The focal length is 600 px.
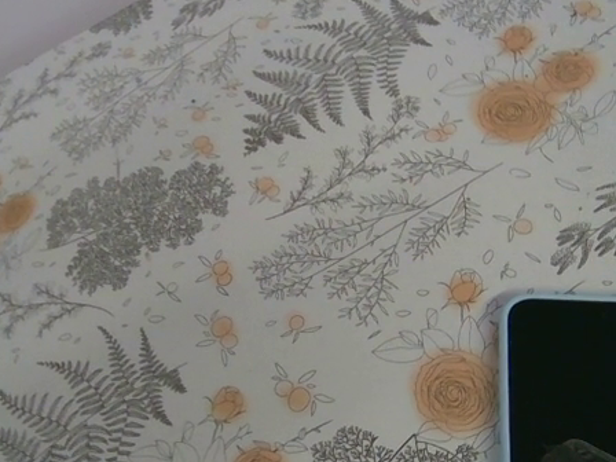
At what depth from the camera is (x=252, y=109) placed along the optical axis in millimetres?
405

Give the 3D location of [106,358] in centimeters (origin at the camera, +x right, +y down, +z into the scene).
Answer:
(-11.8, 7.4, 33.4)

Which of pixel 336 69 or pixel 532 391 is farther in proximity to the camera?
pixel 336 69

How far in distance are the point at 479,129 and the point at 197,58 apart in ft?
0.676

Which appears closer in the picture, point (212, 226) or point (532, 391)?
point (532, 391)

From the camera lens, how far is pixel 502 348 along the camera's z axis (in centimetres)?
29.2

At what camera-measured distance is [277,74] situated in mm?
415

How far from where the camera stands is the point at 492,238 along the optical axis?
0.331 metres

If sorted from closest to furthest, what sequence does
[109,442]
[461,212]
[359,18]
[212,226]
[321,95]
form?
[109,442] < [461,212] < [212,226] < [321,95] < [359,18]

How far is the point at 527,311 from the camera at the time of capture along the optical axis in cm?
29.7

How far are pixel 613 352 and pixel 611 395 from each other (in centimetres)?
2.0

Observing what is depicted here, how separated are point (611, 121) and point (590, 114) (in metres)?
0.011

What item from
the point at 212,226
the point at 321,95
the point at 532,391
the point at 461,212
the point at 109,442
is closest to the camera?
the point at 532,391

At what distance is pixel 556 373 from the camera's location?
0.282 meters

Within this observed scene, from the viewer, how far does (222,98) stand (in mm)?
414

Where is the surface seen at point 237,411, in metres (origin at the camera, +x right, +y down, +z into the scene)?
(-0.038, 0.095, 0.307)

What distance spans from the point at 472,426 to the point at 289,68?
0.259m

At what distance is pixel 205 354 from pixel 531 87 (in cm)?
24.9

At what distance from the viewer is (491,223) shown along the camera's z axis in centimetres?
33.6

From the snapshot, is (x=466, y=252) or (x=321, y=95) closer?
(x=466, y=252)

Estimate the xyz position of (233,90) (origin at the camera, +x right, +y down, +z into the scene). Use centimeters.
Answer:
(-5.3, -9.8, 41.6)

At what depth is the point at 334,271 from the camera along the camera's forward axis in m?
0.337

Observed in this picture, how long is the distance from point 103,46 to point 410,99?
246 millimetres
